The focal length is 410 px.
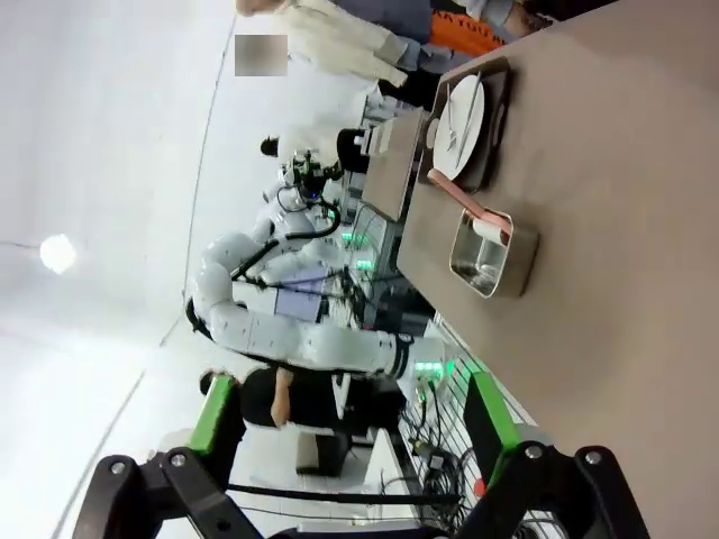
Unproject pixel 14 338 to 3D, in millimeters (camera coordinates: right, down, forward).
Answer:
(-3640, 647, 3120)

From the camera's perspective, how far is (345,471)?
3.051m

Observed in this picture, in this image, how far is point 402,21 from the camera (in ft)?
5.174

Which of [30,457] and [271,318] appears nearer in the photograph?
[271,318]

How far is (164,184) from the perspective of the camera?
4193 mm

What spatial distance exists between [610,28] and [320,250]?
5.963 feet

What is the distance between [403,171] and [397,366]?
1.203 m

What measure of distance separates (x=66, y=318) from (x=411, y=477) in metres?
4.508

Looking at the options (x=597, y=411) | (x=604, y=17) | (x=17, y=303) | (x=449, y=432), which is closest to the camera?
(x=597, y=411)

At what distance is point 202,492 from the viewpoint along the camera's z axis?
0.079 m

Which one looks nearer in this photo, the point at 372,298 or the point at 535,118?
the point at 535,118

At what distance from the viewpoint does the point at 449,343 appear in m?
1.087

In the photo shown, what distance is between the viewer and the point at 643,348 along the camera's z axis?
1.131 feet

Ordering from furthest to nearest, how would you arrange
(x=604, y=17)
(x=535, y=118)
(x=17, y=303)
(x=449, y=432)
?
(x=17, y=303) > (x=449, y=432) > (x=535, y=118) > (x=604, y=17)

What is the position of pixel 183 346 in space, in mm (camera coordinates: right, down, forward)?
(-2068, 812, 4409)

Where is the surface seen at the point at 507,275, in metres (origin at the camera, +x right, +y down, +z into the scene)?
(0.207, -0.002, 0.552)

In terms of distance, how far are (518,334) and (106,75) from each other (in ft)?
16.041

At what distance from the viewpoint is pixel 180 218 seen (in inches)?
172.14

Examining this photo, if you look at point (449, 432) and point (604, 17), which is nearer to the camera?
point (604, 17)

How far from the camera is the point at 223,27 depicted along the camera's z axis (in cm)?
374.4

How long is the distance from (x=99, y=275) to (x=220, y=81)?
8.972 ft

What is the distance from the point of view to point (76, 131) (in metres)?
3.657

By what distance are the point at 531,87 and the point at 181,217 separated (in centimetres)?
445.5
